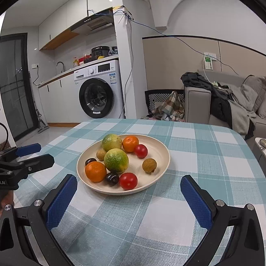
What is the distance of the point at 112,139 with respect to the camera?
0.286 metres

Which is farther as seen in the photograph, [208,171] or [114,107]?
[114,107]

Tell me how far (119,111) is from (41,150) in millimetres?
1020

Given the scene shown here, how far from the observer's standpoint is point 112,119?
1.835 ft

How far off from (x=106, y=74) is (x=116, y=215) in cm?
127.7

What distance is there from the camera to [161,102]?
162.1cm

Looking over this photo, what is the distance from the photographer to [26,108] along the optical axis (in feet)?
5.454

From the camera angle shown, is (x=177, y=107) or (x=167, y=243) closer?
(x=167, y=243)

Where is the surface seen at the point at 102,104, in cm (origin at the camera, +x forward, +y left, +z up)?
(146.9, 37.1, 35.2)

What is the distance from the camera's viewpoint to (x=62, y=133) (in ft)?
5.629

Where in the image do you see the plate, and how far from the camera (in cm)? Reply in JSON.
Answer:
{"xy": [162, 151], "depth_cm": 27.4}

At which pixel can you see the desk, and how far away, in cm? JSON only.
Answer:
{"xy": [184, 143], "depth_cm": 32.7}

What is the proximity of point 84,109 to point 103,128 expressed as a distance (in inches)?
42.45

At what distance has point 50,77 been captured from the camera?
77.10 inches

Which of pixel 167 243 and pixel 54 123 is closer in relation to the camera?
pixel 167 243

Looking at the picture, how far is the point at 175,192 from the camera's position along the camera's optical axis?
0.189 metres

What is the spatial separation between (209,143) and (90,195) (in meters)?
0.327

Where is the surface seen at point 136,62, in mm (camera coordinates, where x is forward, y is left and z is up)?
(1214, -39, 769)

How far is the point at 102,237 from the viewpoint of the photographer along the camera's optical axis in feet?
0.406
